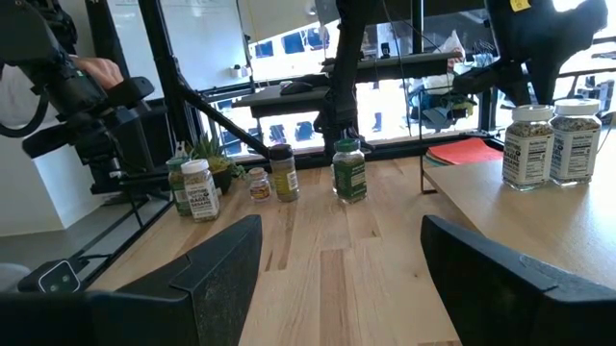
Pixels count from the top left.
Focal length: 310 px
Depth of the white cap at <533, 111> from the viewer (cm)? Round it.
39
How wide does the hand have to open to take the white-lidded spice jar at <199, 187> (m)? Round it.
0.05
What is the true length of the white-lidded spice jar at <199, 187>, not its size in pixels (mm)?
111
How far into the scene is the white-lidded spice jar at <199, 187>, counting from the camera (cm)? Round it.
55
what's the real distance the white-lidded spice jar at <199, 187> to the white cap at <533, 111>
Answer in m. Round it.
0.51
